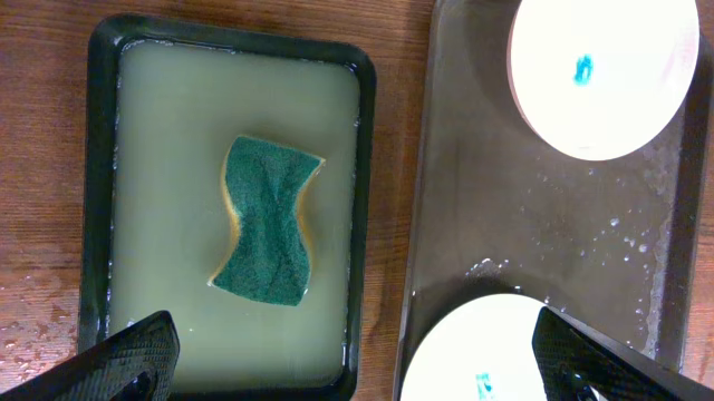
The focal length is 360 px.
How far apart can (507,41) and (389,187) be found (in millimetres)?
175

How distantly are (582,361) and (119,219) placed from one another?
29.4 cm

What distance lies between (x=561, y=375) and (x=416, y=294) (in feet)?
0.785

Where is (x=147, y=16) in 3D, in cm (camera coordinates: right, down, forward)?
(-14.1, -12.3, 23.7)

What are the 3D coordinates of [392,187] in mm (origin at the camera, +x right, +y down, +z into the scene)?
(27, -12, 313)

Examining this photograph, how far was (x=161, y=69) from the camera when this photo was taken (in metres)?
0.266

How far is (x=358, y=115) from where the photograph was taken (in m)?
0.294

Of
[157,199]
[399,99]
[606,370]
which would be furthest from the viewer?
[399,99]

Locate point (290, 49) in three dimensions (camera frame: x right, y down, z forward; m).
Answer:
(-0.052, -0.113, 0.268)

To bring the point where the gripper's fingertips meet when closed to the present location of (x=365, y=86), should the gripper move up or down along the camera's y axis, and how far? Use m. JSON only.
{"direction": "up", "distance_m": 0.122}

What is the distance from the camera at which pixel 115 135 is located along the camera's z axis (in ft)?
0.841

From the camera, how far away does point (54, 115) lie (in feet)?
0.857

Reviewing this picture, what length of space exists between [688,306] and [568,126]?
242 millimetres

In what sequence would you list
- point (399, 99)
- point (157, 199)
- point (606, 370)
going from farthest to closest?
point (399, 99) → point (157, 199) → point (606, 370)

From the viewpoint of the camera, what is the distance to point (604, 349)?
0.232ft

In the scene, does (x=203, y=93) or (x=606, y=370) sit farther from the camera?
(x=203, y=93)

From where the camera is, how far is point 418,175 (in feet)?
1.041

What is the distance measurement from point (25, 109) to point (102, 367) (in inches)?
11.30

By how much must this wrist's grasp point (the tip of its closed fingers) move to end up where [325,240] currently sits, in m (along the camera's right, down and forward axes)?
(-0.028, -0.002, 0.201)

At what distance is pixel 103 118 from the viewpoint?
24.1cm

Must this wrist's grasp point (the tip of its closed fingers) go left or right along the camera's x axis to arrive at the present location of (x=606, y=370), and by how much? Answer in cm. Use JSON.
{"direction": "right", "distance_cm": 4.8}

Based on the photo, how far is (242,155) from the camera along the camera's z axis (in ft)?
0.867

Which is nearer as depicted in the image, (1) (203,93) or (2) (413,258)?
(1) (203,93)

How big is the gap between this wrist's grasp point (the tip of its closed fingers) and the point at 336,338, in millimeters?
221

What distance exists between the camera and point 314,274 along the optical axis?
29.5cm

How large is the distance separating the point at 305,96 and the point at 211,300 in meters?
0.176
